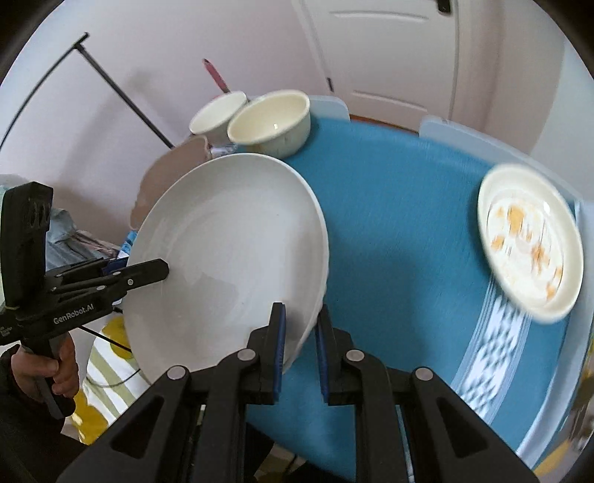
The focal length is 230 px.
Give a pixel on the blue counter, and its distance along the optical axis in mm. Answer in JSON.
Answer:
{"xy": [401, 230], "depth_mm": 208}

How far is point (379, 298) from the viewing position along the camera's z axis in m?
0.193

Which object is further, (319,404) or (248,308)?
(319,404)

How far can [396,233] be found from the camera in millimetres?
209

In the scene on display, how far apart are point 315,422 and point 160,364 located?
14.5 centimetres

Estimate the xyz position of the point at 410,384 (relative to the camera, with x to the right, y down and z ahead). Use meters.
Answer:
(0.039, 0.046, 0.061)

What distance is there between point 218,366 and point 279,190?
11.3 cm

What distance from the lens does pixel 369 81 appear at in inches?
36.77

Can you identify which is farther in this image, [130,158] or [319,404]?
[130,158]

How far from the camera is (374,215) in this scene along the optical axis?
0.734 ft

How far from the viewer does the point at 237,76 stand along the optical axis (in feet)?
2.307

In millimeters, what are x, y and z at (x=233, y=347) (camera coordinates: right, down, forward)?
(-41, 63, 137)

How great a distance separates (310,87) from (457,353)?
134.9cm

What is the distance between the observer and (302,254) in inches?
5.34

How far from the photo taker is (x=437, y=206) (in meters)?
0.203

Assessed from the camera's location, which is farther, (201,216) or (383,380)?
(201,216)

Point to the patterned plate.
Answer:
(527, 242)

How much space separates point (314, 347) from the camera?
0.197m

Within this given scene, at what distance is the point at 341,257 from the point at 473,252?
13.7cm
